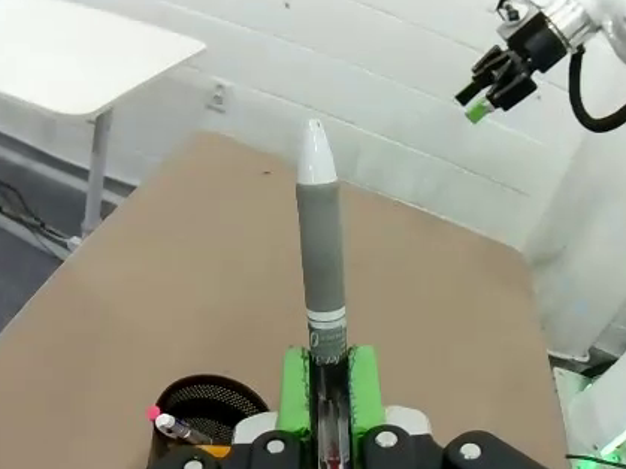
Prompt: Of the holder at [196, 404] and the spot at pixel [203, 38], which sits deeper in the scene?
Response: The spot at pixel [203, 38]

